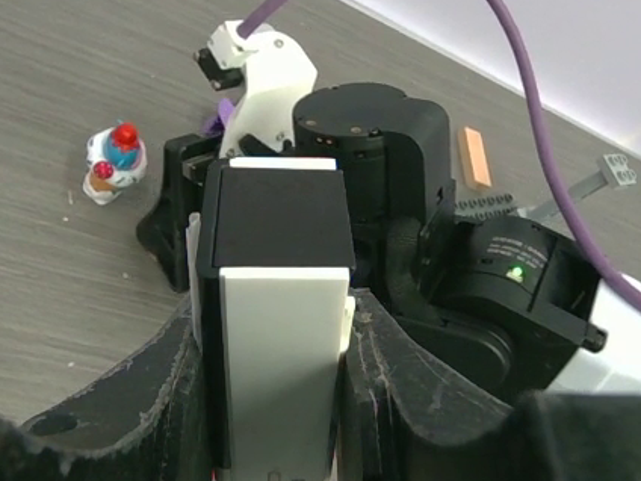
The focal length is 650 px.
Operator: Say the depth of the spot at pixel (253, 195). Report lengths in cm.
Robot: About 10.2 cm
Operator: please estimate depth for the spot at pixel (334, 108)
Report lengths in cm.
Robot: About 29.8 cm
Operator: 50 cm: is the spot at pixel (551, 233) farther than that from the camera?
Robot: No
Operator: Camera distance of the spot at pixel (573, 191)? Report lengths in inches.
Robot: About 25.0 in
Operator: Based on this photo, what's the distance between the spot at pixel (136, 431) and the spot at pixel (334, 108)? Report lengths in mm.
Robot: About 244 mm
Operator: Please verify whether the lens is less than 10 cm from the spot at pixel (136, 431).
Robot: Yes
